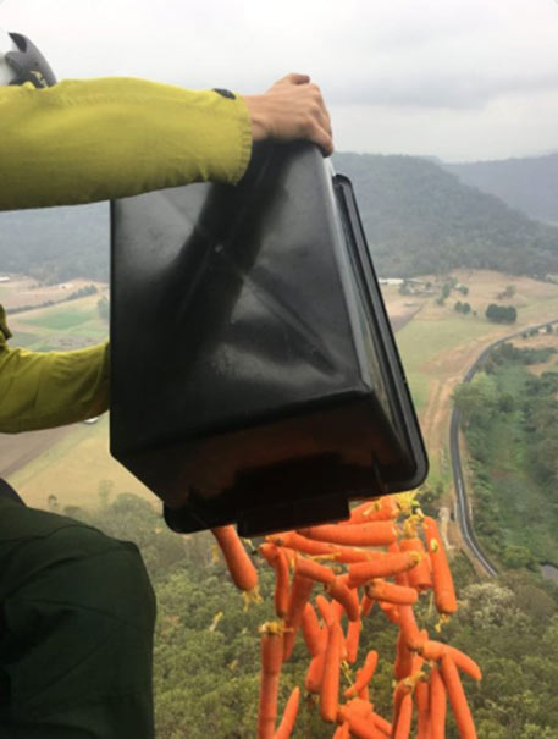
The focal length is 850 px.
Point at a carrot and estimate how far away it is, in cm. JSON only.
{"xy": [318, 547], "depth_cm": 130.7}
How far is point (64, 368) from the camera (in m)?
0.78
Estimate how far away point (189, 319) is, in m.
0.64
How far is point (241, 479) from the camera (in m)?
0.70
